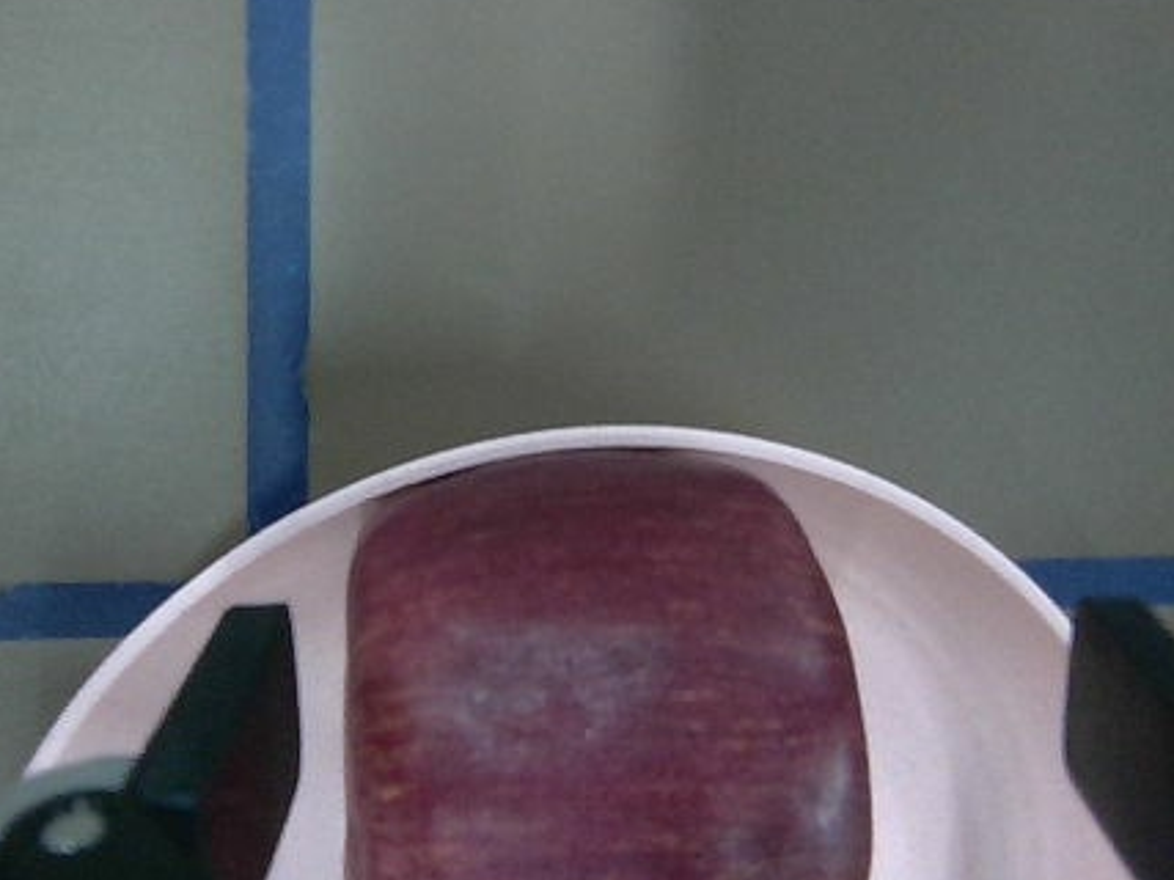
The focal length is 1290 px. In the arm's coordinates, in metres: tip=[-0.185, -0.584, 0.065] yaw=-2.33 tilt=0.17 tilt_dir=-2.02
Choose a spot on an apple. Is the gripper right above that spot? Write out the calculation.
Apple: at (608, 760)
Spot straight below the gripper: (678, 640)
Gap right in the image ~ -0.011 m
Gap up in the image ~ -0.009 m
Image right, in the arm's axes = (cos(yaw), sin(yaw)) = (cos(-2.33), sin(-2.33)) = (-0.688, -0.725)
Image up, in the arm's axes = (-sin(yaw), cos(yaw)) = (0.725, -0.688)
Move = gap right * image right + gap up * image up = -0.011 * (-0.688, -0.725) + (-0.009) * (0.725, -0.688) = (0.001, 0.014) m
New position = tip + move = (-0.185, -0.584) + (0.001, 0.014) = (-0.184, -0.570) m
Length of the move = sqrt(0.001**2 + 0.014**2) = 0.014 m
Lined up (within 0.02 m)? 0.014 < 0.02, so yes
